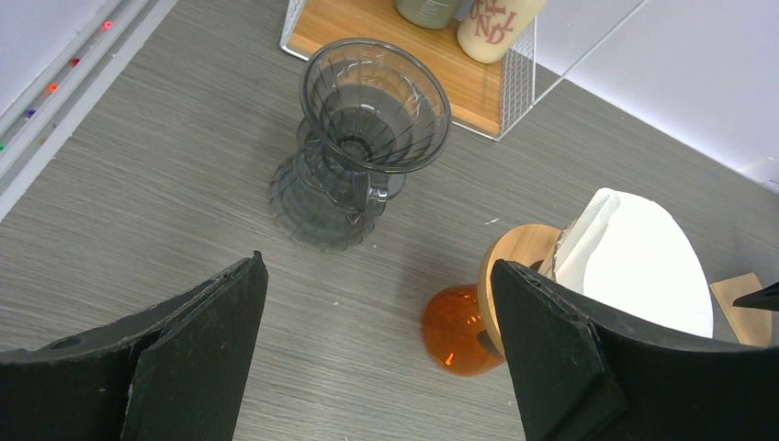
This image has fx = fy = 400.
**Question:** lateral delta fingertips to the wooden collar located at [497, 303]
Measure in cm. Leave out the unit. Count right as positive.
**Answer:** +4.2

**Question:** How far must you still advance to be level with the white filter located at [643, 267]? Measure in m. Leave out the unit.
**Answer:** 0.041

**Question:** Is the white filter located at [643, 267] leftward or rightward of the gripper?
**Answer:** right

